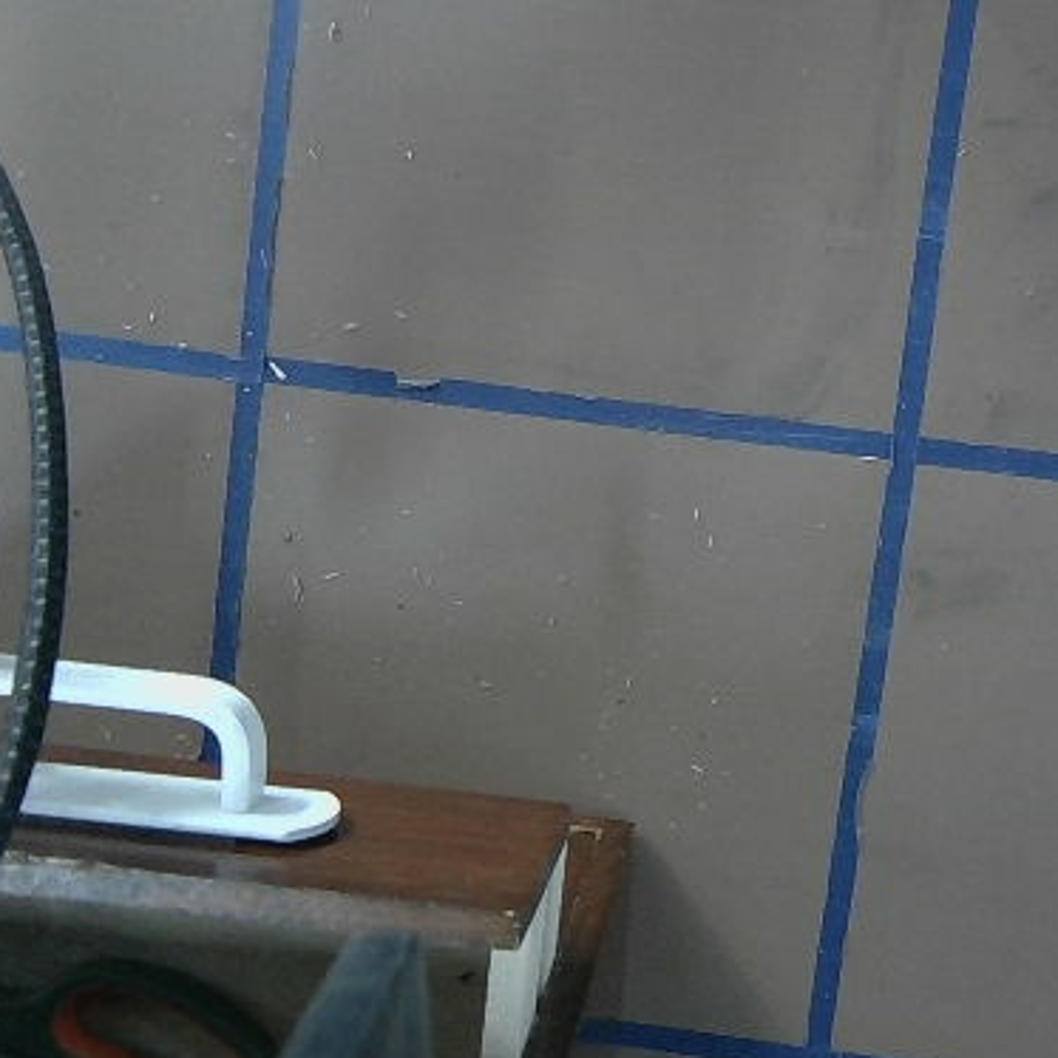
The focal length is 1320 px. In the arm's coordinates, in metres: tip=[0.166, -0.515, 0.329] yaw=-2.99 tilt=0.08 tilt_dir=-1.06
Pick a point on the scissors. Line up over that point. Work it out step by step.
Scissors: pixel (134, 1022)
Spot straight below the gripper: (784, 610)
Error right in the picture ≈ -0.183 m
Error up in the picture ≈ -0.093 m
Picture right, in the arm's axes = (cos(yaw), sin(yaw)) = (cos(-2.99), sin(-2.99)) = (-0.989, -0.151)
Picture up, in the arm's axes = (-sin(yaw), cos(yaw)) = (0.151, -0.989)
Move = error right × picture right + error up × picture up = -0.183 × (-0.989, -0.151) + (-0.093) × (0.151, -0.989) = (0.167, 0.120) m
Goal = tip + move = (0.166, -0.515) + (0.167, 0.120) = (0.333, -0.395) m
Distance to move = √(0.167² + 0.120²) = 0.206 m
Lined up before the move (within 0.02 m)? 0.206 ≥ 0.02, so no
